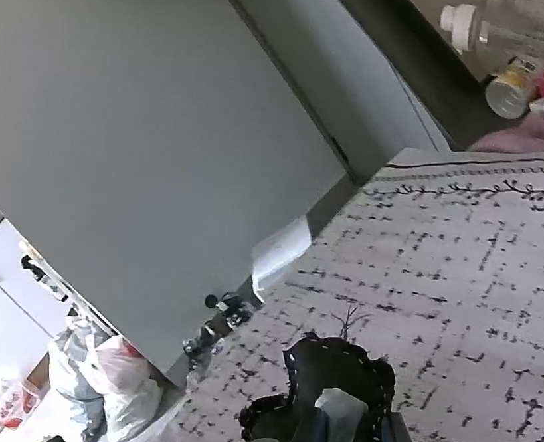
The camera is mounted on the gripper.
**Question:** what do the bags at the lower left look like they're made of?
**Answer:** They look like thin plastic.

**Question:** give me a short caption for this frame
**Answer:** Tilted view of a floral-patterned table

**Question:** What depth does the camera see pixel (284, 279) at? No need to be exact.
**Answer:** about 54 centimeters

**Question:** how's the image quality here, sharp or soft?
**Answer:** a bit soft and grainy

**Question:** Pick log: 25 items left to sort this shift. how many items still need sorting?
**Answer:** 25 items

